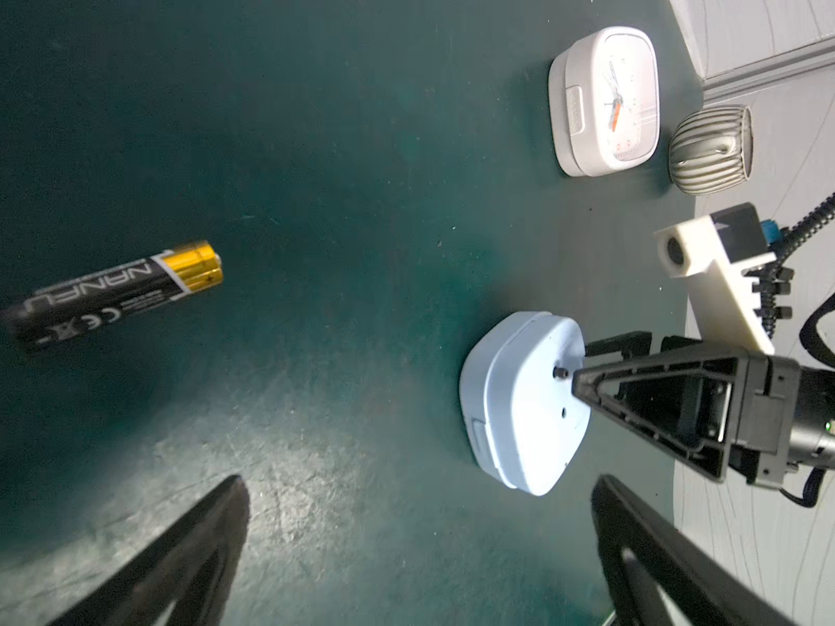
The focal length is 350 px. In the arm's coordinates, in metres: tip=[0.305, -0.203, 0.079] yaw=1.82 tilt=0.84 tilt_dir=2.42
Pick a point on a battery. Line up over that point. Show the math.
Battery: pixel (68, 309)
Where the gripper would land: (310, 429)
Gap right in the picture ≈ -0.069 m
Gap up in the picture ≈ 0.050 m
Picture right, in the arm's axes = (cos(yaw), sin(yaw)) = (cos(1.82), sin(1.82)) = (-0.247, 0.969)
Picture up, in the arm's axes = (-sin(yaw), cos(yaw)) = (-0.969, -0.247)
Move = gap right * picture right + gap up * picture up = -0.069 * (-0.247, 0.969) + 0.050 * (-0.969, -0.247) = (-0.031, -0.079) m
Goal = tip + move = (0.305, -0.203) + (-0.031, -0.079) = (0.274, -0.282) m
Distance to move = sqrt((-0.031)^2 + (-0.079)^2) = 0.085 m
Lined up already (within 0.02 m)? 0.085 >= 0.02, so no
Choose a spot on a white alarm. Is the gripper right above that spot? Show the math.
White alarm: pixel (604, 74)
Where the gripper would land: (310, 429)
Gap right in the picture ≈ 0.191 m
Gap up in the picture ≈ 0.190 m
Picture right, in the arm's axes = (cos(yaw), sin(yaw)) = (cos(1.82), sin(1.82)) = (-0.247, 0.969)
Picture up, in the arm's axes = (-sin(yaw), cos(yaw)) = (-0.969, -0.247)
Move = gap right * picture right + gap up * picture up = 0.191 * (-0.247, 0.969) + 0.190 * (-0.969, -0.247) = (-0.231, 0.138) m
Goal = tip + move = (0.305, -0.203) + (-0.231, 0.138) = (0.074, -0.065) m
Distance to move = sqrt((-0.231)^2 + 0.138^2) = 0.269 m
Lined up (within 0.02 m)? 0.269 >= 0.02, so no
